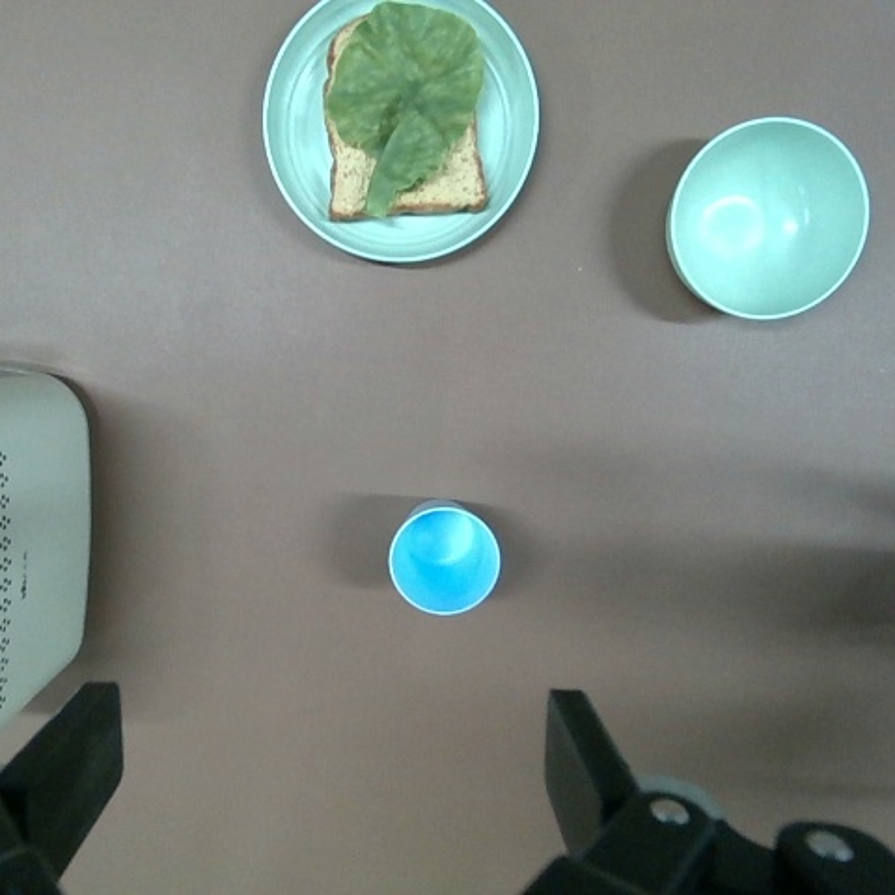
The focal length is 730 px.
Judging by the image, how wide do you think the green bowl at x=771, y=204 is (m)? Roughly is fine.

Around 0.13m across.

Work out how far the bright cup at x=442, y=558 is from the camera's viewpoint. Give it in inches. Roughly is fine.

It's about 23in away.

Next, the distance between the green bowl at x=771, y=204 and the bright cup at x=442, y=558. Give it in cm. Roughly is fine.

roughly 36cm

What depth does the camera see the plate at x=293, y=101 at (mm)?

Roughly 532mm from the viewpoint.

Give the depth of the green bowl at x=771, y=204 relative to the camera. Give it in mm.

Approximately 531mm.

